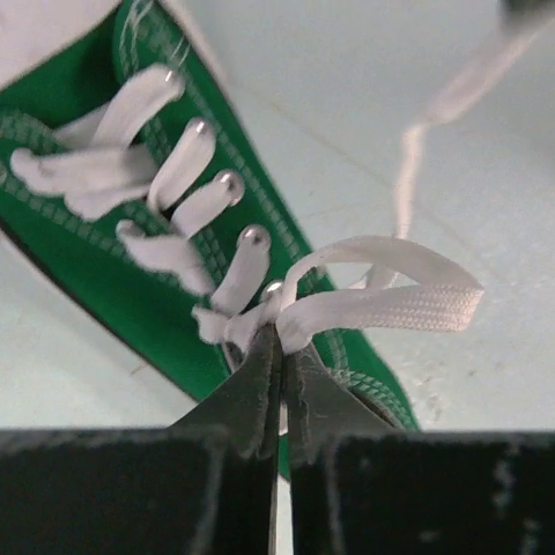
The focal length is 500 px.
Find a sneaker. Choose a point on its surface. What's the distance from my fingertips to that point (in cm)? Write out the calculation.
Where the fingertips would meet: at (285, 337), depth ≈ 14.9 cm
Sneaker: at (71, 116), depth ≈ 13.9 cm
Ahead = object depth - fingertip depth = 13.9 - 14.9 = -1.0 cm
Right of the fingertips ≈ -6.0 cm
Down from the fingertips ≈ -6.3 cm
Total distance = sqrt(ahead^2 + right^2 + down^2) = sqrt((-1.0)^2 + (-6.0)^2 + (-6.3)^2) = 8.8 cm
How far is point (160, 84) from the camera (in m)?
0.137
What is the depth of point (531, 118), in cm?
23.8
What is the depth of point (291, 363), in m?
0.112
